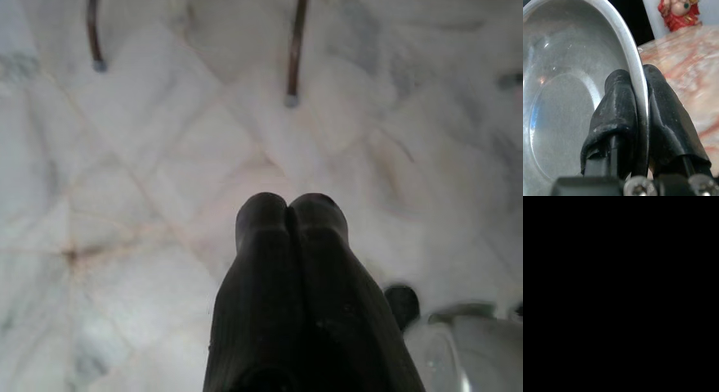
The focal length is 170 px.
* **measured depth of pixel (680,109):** 62 mm.
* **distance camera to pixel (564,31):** 143 mm.
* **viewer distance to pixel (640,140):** 63 mm.
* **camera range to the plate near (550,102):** 154 mm.
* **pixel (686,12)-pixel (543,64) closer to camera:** Pixel (543,64).
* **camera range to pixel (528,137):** 166 mm.
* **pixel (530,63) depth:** 170 mm.
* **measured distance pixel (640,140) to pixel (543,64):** 140 mm.
